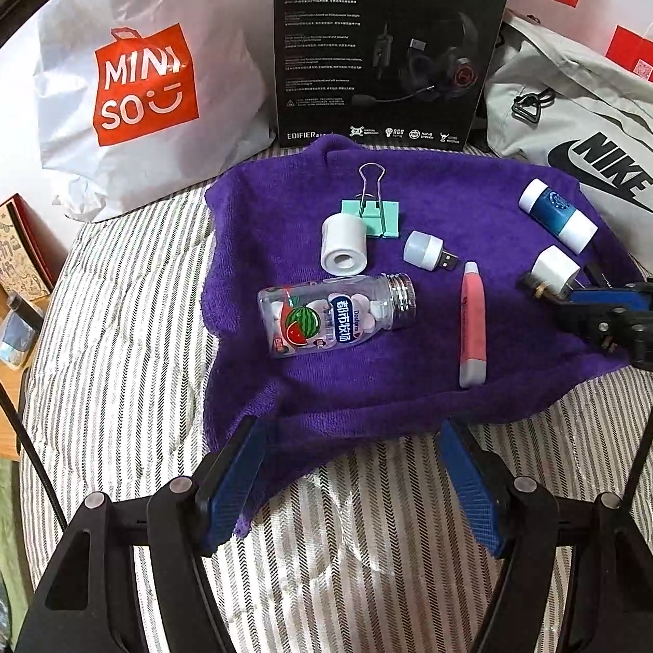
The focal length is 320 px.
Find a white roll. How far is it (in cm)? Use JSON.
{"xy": [344, 230], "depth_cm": 18.9}
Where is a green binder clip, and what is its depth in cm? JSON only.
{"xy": [382, 218], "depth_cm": 21.5}
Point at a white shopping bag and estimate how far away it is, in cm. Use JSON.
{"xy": [134, 125], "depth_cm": 15.3}
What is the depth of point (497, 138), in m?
0.291
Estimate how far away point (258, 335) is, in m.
0.161
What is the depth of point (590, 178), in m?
0.236
